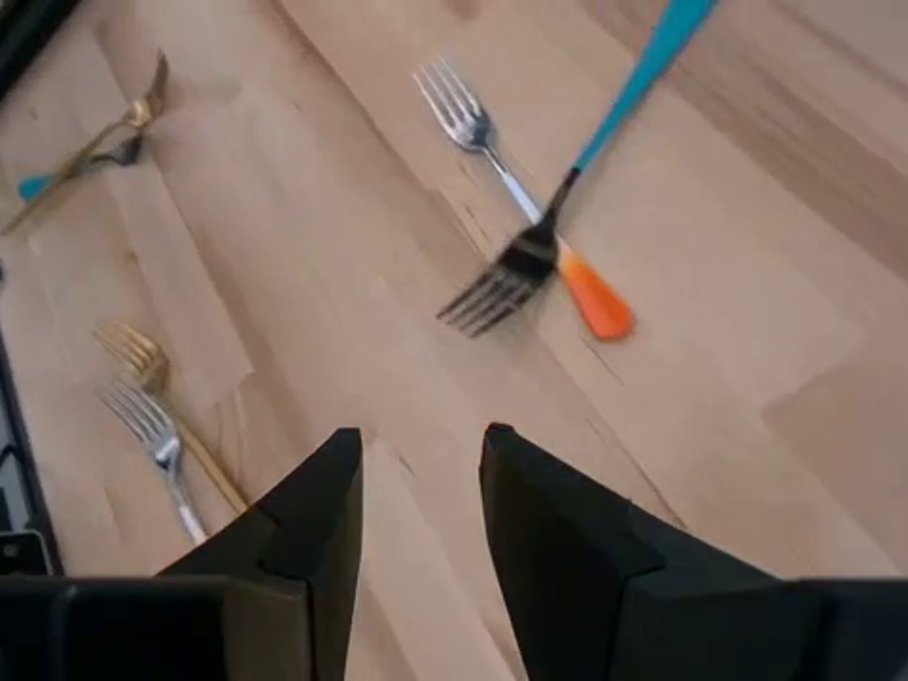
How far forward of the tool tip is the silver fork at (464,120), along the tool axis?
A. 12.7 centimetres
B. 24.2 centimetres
B
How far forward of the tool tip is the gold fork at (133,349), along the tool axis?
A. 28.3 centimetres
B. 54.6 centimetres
A
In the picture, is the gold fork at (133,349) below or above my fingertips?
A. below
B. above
B
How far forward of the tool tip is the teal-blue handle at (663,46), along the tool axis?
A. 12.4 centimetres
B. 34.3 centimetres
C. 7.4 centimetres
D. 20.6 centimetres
D
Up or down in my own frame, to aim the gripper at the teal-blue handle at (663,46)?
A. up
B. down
A
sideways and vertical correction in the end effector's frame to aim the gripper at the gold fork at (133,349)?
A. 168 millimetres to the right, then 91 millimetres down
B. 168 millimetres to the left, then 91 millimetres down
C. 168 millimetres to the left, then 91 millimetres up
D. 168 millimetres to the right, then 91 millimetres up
B
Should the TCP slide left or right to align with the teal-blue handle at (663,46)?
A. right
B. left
A
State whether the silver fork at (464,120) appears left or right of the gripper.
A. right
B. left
A
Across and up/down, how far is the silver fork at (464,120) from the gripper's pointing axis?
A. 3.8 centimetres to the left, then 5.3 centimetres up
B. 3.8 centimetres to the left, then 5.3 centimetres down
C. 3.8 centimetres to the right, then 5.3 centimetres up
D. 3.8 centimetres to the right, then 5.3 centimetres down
C
